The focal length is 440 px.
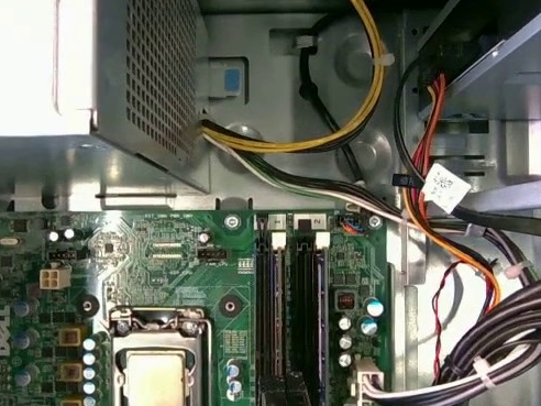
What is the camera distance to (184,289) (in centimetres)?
22.2

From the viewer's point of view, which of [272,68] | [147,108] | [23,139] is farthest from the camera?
[272,68]

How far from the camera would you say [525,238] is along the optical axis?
0.243 meters

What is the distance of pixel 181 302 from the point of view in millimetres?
222

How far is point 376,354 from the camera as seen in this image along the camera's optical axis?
0.722 ft

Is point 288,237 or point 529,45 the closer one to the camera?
point 529,45

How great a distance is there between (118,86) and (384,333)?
0.583ft

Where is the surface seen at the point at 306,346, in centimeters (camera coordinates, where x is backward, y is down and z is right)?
(-21.3, 7.1, 1.8)

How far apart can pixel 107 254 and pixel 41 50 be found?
15.5cm

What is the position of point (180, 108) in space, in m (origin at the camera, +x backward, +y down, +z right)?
(-0.167, -0.036, -0.034)

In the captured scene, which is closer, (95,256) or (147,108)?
(147,108)

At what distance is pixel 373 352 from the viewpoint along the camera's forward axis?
0.220 m

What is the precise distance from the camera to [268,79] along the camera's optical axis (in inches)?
9.43

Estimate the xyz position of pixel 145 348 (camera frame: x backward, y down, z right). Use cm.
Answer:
(-21.5, 7.3, -6.3)

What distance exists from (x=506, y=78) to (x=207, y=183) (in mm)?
139

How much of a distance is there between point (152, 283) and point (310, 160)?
105 mm

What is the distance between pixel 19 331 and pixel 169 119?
0.507 ft

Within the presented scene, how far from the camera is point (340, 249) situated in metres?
0.223

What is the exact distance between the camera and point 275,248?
21.8 cm

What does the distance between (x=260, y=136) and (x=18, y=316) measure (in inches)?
6.27

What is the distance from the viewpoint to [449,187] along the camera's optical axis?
0.465 ft

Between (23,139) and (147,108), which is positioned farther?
(147,108)

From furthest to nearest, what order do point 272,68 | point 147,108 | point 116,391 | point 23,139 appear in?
point 272,68 > point 116,391 > point 147,108 > point 23,139
